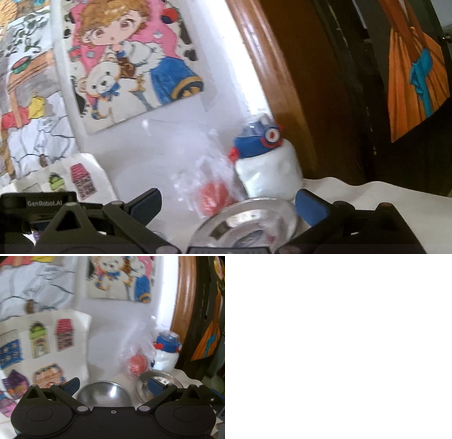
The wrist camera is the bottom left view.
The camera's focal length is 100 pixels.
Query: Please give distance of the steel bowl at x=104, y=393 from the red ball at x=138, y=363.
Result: approx. 14.5 cm
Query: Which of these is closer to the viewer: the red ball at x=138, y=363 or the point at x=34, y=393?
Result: the point at x=34, y=393
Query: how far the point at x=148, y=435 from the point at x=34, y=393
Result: approx. 9.6 cm
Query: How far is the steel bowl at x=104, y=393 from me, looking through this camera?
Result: approx. 25.1 cm
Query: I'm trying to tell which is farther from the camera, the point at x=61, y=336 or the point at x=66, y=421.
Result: the point at x=61, y=336
